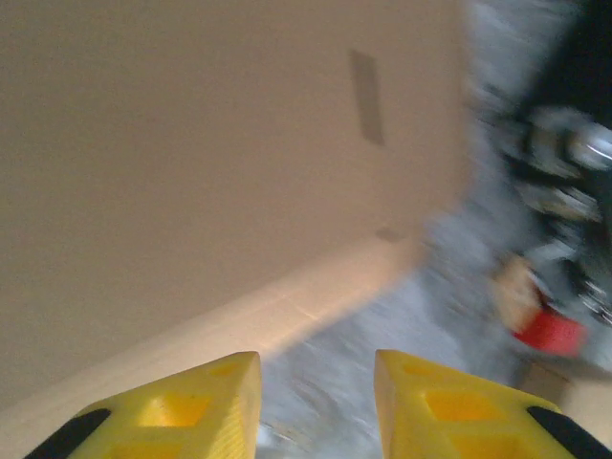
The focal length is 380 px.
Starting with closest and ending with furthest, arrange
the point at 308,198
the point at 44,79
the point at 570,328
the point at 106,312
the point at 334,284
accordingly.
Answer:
1. the point at 44,79
2. the point at 106,312
3. the point at 308,198
4. the point at 334,284
5. the point at 570,328

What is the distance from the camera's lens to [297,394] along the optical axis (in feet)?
0.704

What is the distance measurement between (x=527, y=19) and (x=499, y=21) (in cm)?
2.7

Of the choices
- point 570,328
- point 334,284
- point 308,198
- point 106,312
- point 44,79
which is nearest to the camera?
point 44,79

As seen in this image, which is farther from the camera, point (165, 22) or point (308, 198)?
point (308, 198)

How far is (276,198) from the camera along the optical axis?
0.173 metres

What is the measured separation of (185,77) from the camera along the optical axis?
14.0 cm

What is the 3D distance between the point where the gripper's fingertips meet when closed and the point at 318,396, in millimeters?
146

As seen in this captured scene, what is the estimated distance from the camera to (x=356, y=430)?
9.90 inches

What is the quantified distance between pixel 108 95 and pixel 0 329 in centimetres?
9.1

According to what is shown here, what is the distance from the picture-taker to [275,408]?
20.9 cm

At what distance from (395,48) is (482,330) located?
0.228 m

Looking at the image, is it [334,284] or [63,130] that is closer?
[63,130]

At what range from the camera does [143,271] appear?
0.151m

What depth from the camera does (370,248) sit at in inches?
8.35

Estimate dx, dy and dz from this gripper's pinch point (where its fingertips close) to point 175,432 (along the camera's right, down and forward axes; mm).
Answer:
(-22, -4, -35)

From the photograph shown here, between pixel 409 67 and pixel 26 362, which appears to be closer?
pixel 26 362

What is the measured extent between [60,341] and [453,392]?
0.143 m

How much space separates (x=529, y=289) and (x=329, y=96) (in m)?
0.229

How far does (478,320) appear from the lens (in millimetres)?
293

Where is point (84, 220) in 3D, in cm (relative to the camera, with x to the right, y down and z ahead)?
(-8.2, -0.4, 13.5)

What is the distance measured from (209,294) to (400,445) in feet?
0.392

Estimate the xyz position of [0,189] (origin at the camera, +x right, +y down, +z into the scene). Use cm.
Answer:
(-10.1, -1.3, 12.1)

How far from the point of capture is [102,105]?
0.421 feet

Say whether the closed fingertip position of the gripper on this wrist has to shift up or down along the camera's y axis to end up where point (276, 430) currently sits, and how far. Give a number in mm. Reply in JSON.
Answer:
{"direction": "down", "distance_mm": 80}

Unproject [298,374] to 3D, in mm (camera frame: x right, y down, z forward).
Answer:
(-7, 81, 210)

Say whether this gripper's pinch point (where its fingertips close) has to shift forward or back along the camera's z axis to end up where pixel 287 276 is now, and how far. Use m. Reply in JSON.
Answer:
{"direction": "forward", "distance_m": 0.095}
